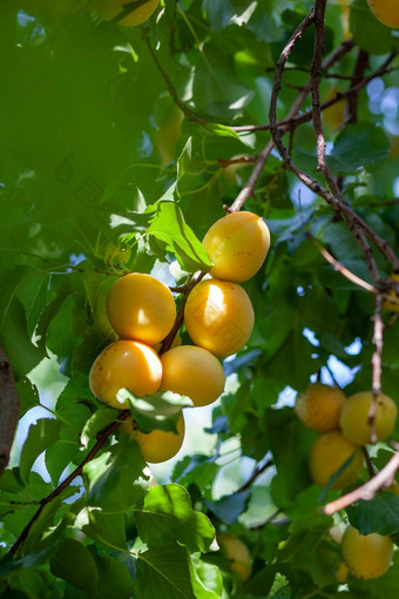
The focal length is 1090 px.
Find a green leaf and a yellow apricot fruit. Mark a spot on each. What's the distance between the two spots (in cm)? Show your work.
Green leaf: pixel (173, 519), depth ≈ 60.8 cm
Yellow apricot fruit: pixel (218, 316), depth ≈ 61.6 cm
Gap in the image plane ≈ 11.5 cm
Depth gap = 61.6 - 60.8 = 0.8 cm
Straight-line distance = √(gap in the image plane² + depth gap²) = √(11.5² + 0.8²) = 11.5 cm
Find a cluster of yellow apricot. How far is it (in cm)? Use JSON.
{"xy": [202, 322], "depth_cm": 62.0}
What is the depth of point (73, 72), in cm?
54.9
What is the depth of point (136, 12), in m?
0.633
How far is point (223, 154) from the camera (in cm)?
76.0
